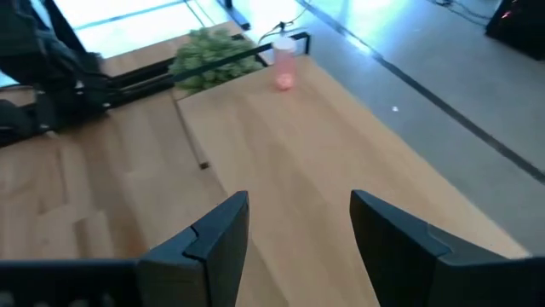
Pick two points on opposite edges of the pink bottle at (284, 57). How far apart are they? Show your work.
Physical span: about 6.4 cm
Endpoints: (284, 37), (284, 89)
Apparent span = 89 - 37 = 52 px
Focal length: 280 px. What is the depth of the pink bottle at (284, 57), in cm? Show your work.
Distance from the camera = focal length * physical span / apparent span = 280 * 6.4 / 52 = 34.5 cm
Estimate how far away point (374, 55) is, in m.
2.098
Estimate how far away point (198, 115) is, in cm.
33.0
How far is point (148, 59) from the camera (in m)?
0.636
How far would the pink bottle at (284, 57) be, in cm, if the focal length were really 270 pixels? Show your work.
Distance from the camera = focal length * physical span / apparent span = 270 * 6.4 / 52 = 33.2 cm
